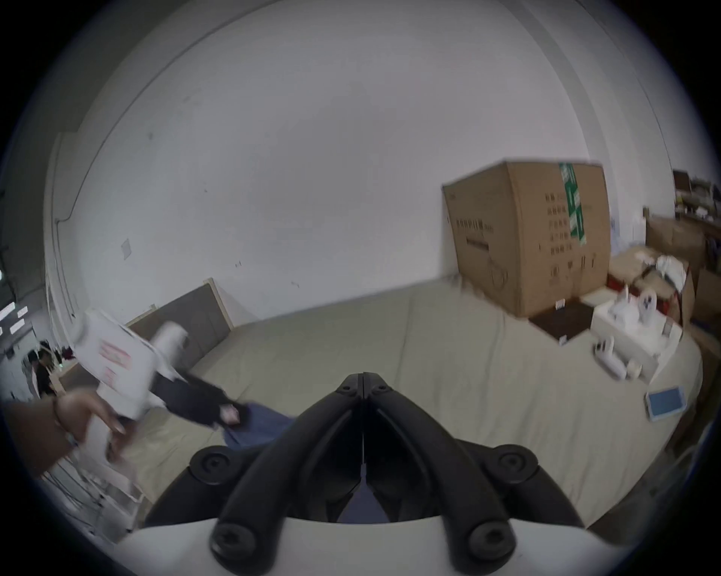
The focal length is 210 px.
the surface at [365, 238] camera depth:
43.5 in
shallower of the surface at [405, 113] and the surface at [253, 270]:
the surface at [405, 113]
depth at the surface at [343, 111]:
34.9 in
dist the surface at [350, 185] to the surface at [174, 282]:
59.0 in
